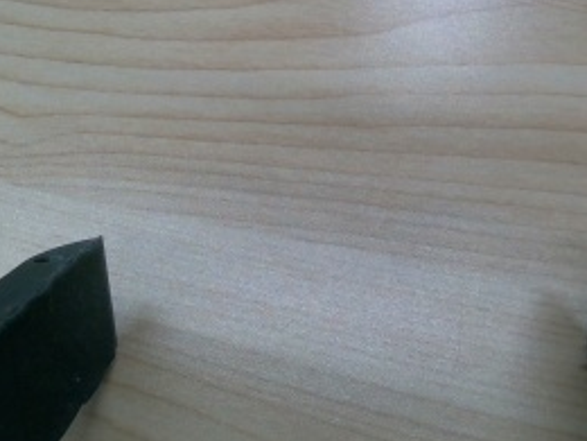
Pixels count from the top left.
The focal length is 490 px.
Find the distance between the spot at pixel (253, 66) and the camera. Give it in mm. Roughly is fine. Reply in plain English.
Answer: Looks like 131mm.
Give me the range from the camera to the spot at pixel (346, 73). Give it in mm. Roughly is fine. Reply in plain English.
Answer: It's 129mm away.
Which of the spot at pixel (335, 317) and the spot at pixel (366, 23) is the camera farther from? Reply in plain English.
Answer: That would be the spot at pixel (366, 23).
What's the distance to the spot at pixel (357, 329) from the camera position? Give it in mm. Roughly is fine. Reply in plain English.
Answer: The spot at pixel (357, 329) sits about 98mm away.
Please compute the straight-line distance between the spot at pixel (346, 73) and the spot at pixel (253, 66). Give it in mm. Roughly is fine. Reply in plain English.
Answer: That's roughly 24mm.
Is the gap between the camera and the spot at pixel (102, 3) smaller than 300mm?
Answer: yes
